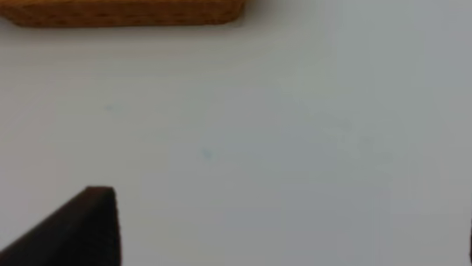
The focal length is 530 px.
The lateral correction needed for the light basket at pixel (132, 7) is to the left.
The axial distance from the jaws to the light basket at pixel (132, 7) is 15 inches.
